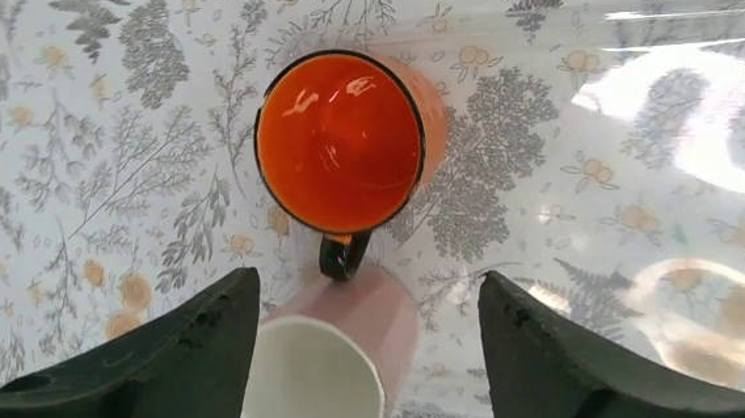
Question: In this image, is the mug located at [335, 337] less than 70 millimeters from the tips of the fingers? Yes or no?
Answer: no

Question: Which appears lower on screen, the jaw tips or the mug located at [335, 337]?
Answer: the mug located at [335, 337]

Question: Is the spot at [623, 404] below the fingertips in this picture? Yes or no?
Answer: yes

